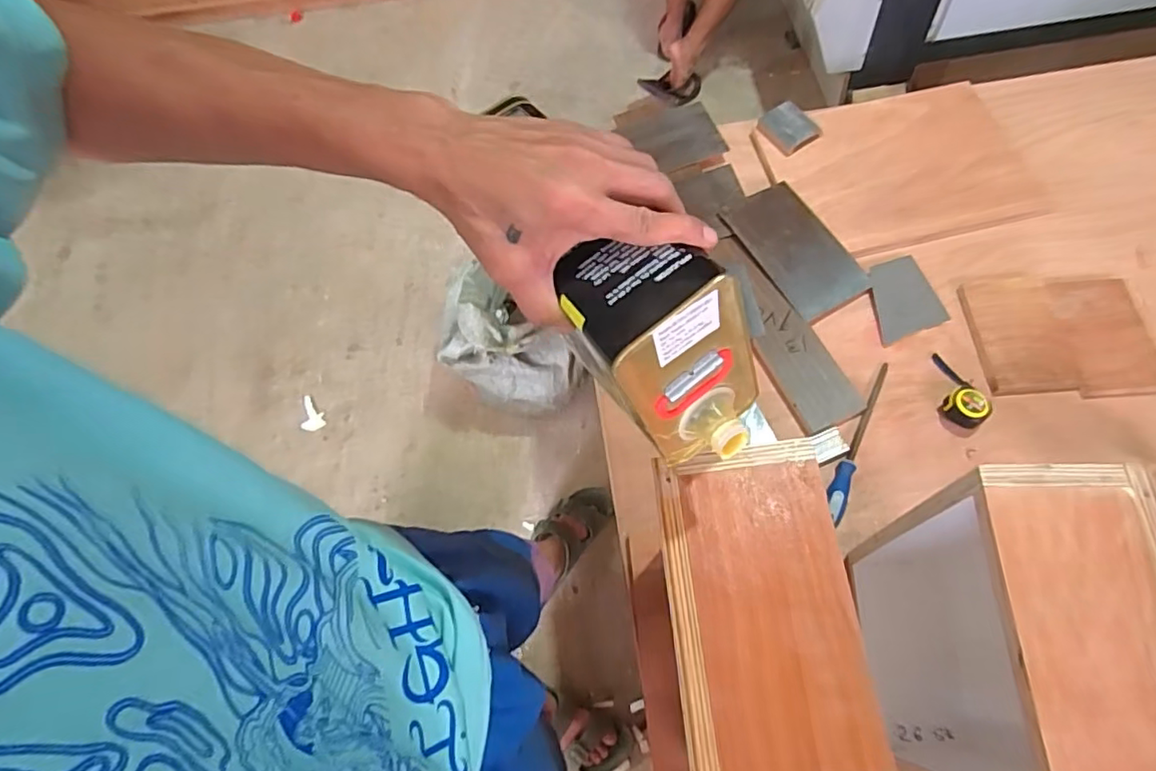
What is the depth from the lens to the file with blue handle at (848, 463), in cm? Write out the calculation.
Edge pixels: (883, 362), (834, 526)
Real size across the line of sight ≈ 27.0 cm
Apparent size = sqrt((883 - 834)^2 + (526 - 362)^2) = 171 px
Focal length ≈ 590 px
Depth = focal length * real size / apparent size = 590 * 27.0 / 171 = 93.2 cm
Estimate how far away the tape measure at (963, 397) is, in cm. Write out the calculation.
Edge pixels: (930, 356), (992, 410)
Real size across the line of sight ≈ 13.2 cm
Apparent size = sqrt((992 - 930)^2 + (410 - 356)^2) = 82 px
Depth = focal length * real size / apparent size = 590 * 13.2 / 82 = 95.0 cm
